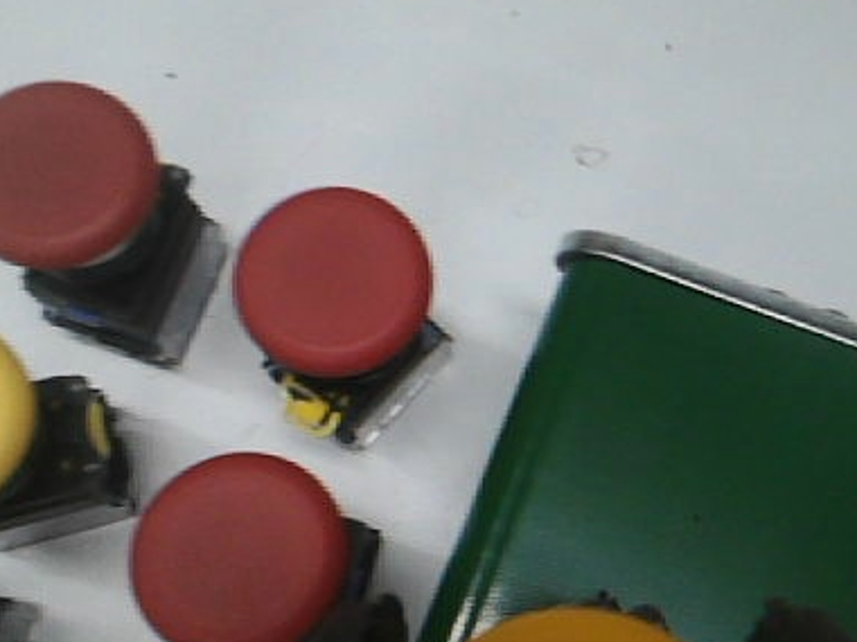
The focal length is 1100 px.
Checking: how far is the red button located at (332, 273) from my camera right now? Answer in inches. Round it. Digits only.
8
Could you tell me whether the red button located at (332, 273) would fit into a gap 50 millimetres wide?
yep
